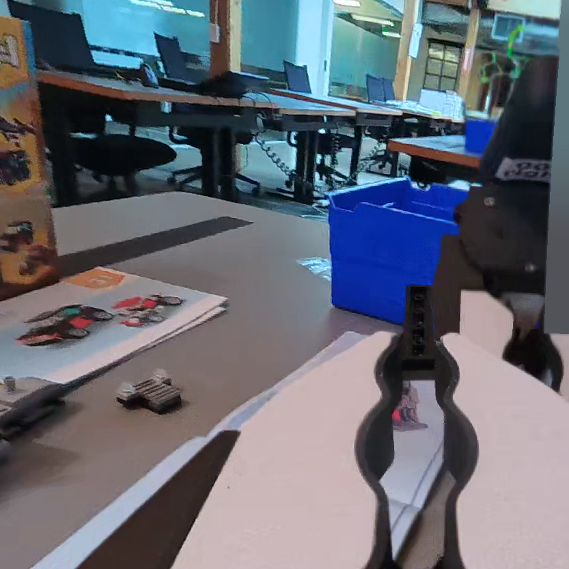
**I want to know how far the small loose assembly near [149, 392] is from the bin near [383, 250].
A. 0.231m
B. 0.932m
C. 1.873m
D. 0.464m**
A. 0.231m

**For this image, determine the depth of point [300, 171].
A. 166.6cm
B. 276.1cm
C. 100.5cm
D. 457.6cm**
D. 457.6cm

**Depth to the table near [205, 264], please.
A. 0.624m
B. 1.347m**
A. 0.624m

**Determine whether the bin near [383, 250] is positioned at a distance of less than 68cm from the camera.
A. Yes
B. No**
A. Yes

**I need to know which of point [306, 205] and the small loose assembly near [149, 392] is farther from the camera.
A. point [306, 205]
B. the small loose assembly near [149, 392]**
A. point [306, 205]

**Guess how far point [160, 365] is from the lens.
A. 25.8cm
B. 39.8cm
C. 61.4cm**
B. 39.8cm

